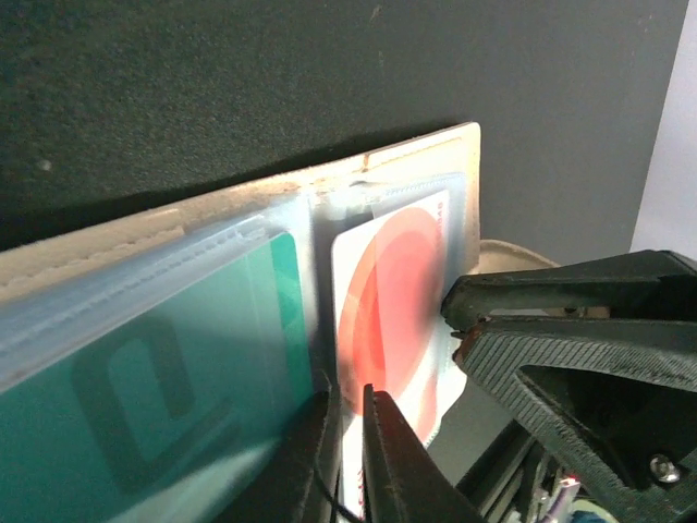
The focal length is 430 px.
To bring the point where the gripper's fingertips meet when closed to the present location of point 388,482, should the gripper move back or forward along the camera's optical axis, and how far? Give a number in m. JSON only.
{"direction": "back", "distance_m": 0.037}

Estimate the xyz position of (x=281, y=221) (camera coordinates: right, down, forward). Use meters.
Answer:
(-0.012, -0.007, 0.074)

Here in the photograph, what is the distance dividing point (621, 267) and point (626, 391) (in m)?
0.038

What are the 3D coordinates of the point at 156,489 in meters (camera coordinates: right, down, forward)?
(-0.032, 0.038, 0.071)

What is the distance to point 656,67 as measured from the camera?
0.389m

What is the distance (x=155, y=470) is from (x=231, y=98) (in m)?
0.062

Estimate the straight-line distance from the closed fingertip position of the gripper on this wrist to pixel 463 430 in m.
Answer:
0.126

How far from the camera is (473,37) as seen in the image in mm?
123

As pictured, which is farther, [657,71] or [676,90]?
[676,90]

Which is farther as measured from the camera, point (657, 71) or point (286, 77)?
point (657, 71)

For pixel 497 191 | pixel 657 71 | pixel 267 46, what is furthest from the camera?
pixel 657 71

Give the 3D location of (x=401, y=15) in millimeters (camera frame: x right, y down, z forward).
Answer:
(12, -57, 97)

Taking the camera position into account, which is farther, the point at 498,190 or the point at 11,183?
the point at 498,190

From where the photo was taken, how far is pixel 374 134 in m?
0.098

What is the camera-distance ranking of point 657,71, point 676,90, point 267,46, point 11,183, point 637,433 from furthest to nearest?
point 676,90 > point 657,71 > point 637,433 > point 267,46 > point 11,183

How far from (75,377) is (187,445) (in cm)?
2.3

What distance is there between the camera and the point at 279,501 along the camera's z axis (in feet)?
0.173

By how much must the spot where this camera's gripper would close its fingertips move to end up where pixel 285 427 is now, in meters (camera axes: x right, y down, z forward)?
(-0.014, 0.001, -0.005)

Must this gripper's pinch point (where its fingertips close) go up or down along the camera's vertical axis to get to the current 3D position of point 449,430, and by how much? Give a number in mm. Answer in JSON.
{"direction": "down", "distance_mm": 40}

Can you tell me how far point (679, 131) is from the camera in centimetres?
53.5

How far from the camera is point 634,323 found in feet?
0.357

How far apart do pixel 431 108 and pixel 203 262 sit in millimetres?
79

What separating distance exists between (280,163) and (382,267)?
0.035 metres

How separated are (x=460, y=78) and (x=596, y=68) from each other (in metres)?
0.161

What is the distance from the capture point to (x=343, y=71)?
0.284 ft

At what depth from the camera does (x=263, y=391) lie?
0.278 feet

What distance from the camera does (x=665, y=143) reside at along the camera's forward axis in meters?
0.544
